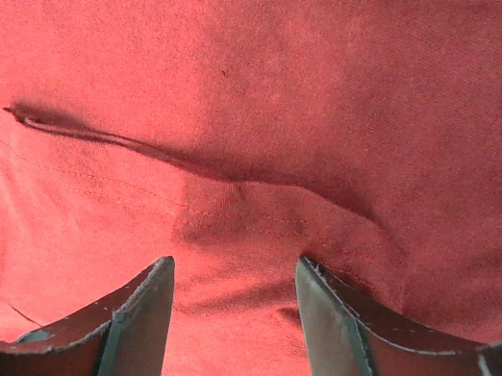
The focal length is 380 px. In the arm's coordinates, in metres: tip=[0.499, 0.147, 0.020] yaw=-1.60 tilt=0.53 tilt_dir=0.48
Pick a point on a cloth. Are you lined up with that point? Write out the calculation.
Cloth: pixel (348, 125)
Spot straight below the gripper: (239, 255)
Error right in the image ≈ 0.038 m
Error up in the image ≈ 0.056 m
Image right, in the arm's axes = (cos(yaw), sin(yaw)) = (cos(-1.60), sin(-1.60)) = (-0.029, -1.000)
Image up, in the arm's axes = (-sin(yaw), cos(yaw)) = (1.000, -0.029)
Move = error right * image right + error up * image up = 0.038 * (-0.029, -1.000) + 0.056 * (1.000, -0.029) = (0.055, -0.040) m
Goal = tip + move = (0.499, 0.147) + (0.055, -0.040) = (0.554, 0.107) m
Length of the move = sqrt(0.055^2 + (-0.040)^2) = 0.068 m
Lined up (within 0.02 m)? 0.068 >= 0.02, so no
